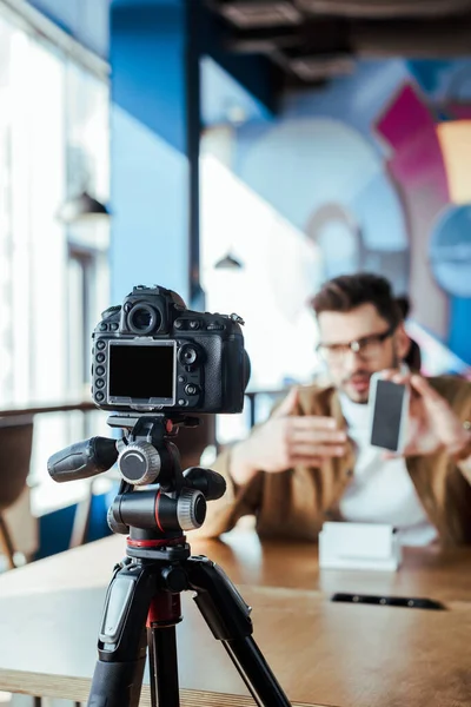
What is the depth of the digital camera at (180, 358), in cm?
100.8
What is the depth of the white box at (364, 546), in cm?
175.2
